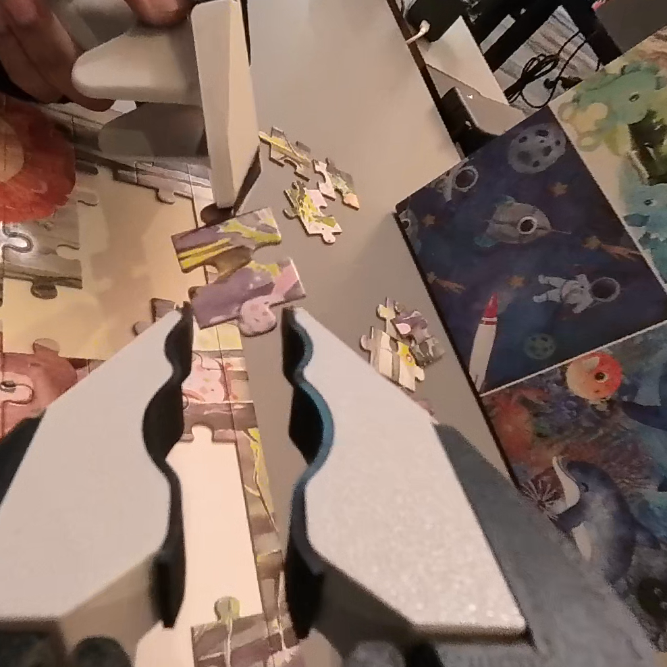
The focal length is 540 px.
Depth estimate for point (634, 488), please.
31.7 cm
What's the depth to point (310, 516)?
7.6 cm
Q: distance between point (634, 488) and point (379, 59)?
42.9 cm
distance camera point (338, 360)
11.1 cm
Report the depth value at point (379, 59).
54.7 cm
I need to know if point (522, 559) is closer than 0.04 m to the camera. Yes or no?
No
